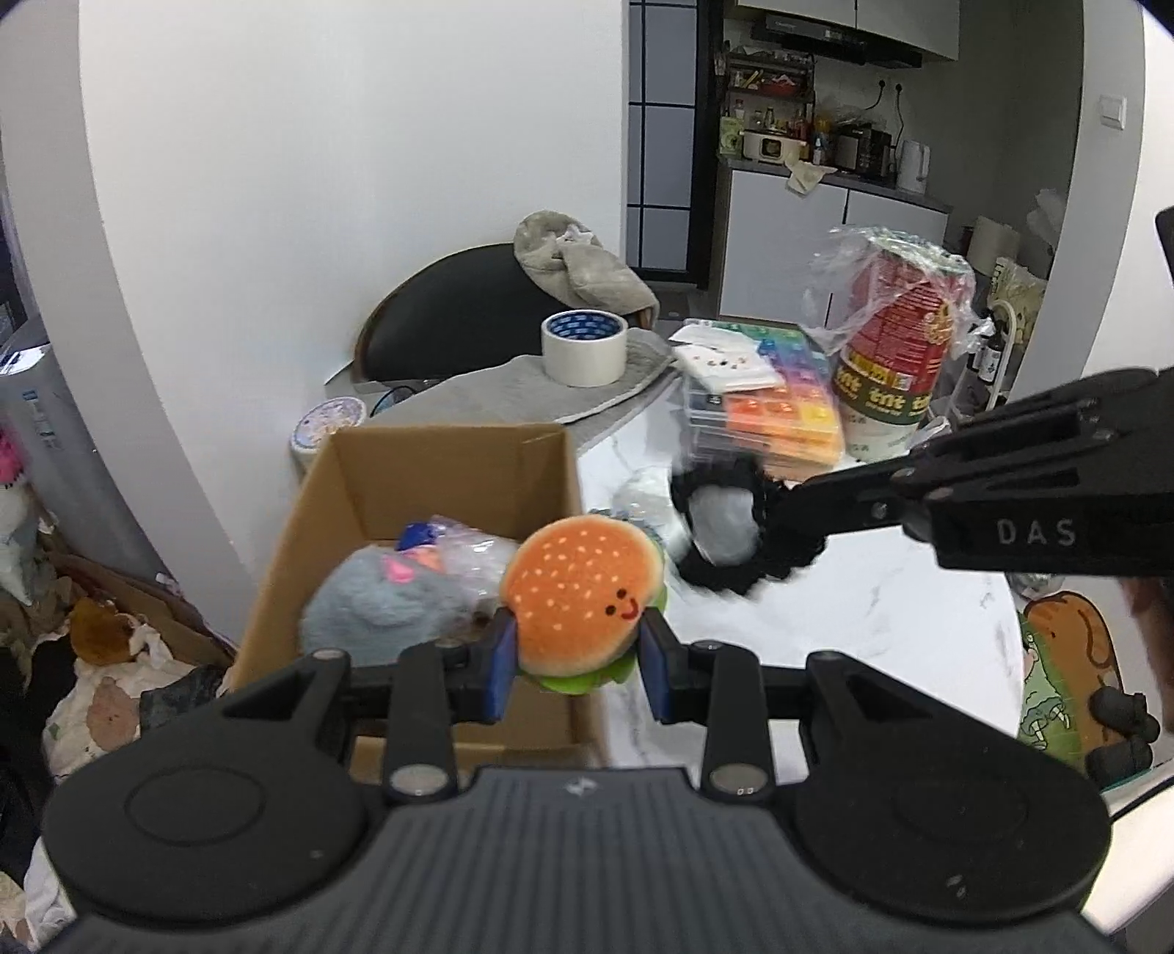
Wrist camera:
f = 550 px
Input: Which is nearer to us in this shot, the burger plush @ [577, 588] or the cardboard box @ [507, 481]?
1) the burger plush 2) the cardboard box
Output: 1) the burger plush
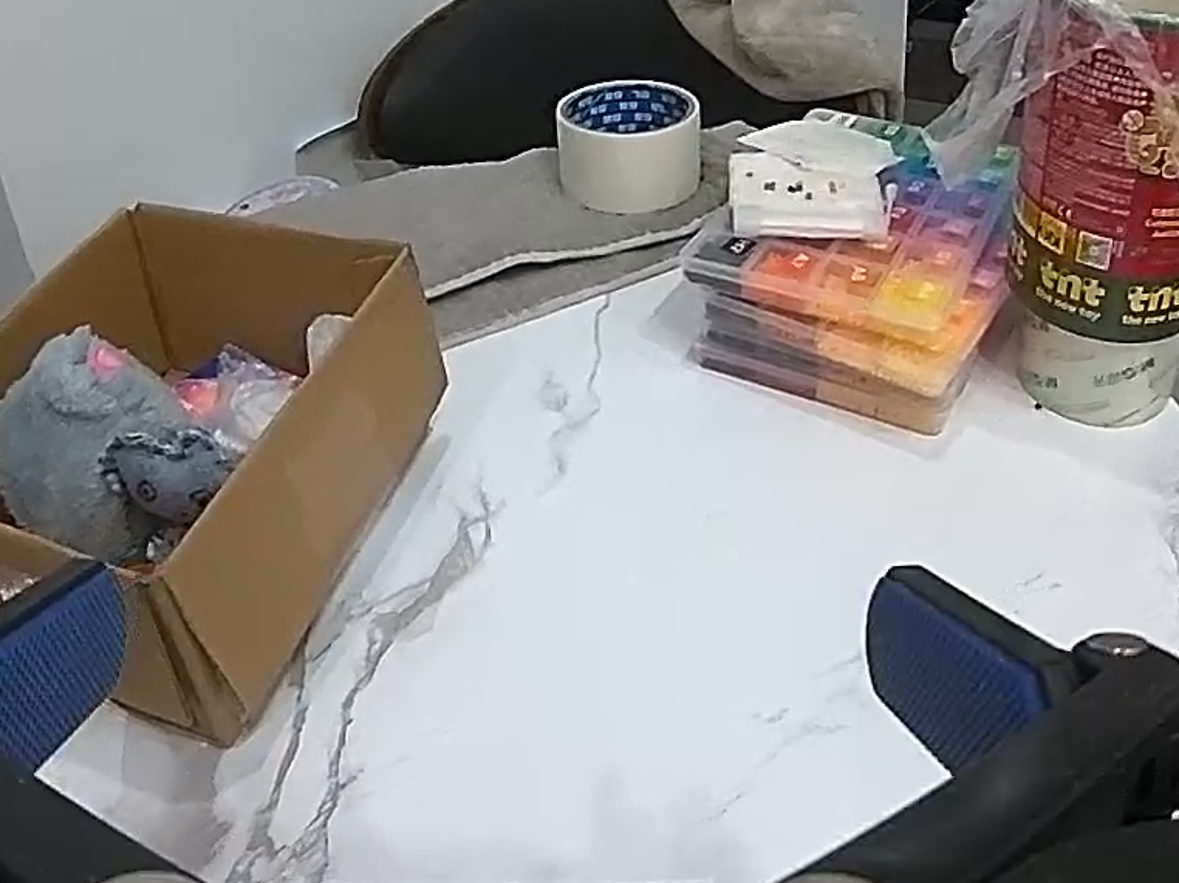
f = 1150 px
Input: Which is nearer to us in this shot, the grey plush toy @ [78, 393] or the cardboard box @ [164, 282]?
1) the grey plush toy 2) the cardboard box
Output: 1) the grey plush toy
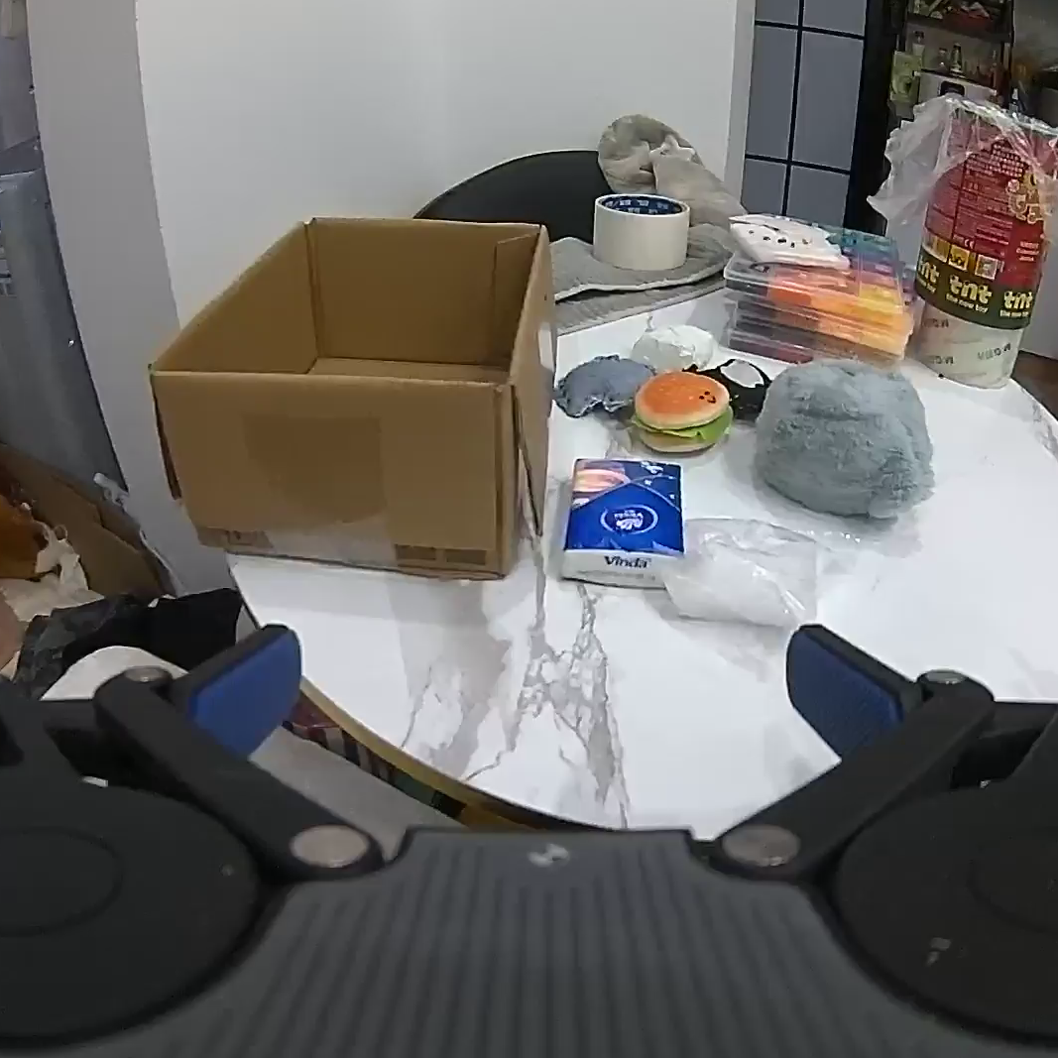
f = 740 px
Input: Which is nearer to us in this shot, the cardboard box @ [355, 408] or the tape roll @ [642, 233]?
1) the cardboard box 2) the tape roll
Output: 1) the cardboard box
